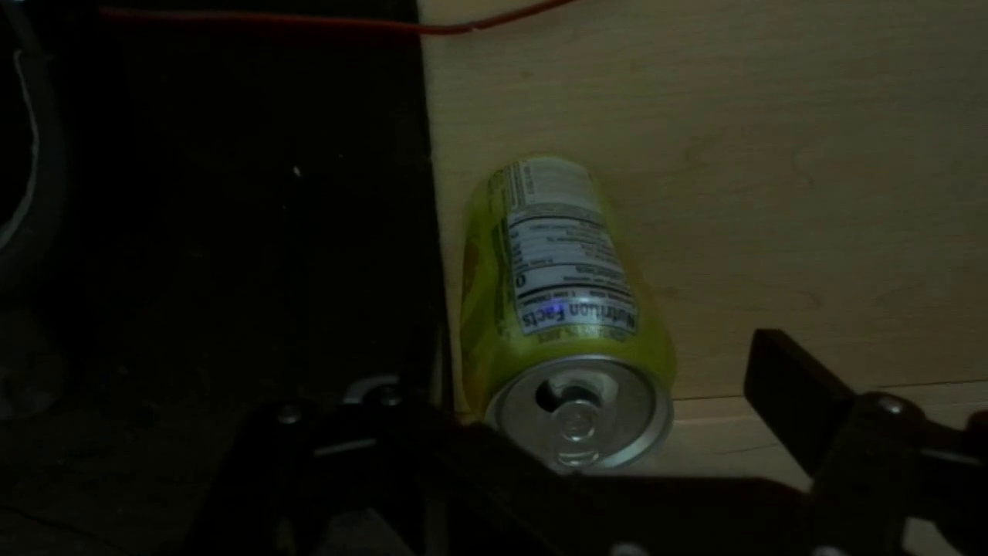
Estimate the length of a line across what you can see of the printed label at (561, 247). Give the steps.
Actual size: about 3.5 cm
Edges: (510, 253), (612, 242)
Size in the image = sqrt((612 - 510)^2 + (253 - 242)^2) = 103 px
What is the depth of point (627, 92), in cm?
22.7
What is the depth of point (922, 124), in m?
0.235
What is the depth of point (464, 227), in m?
0.266
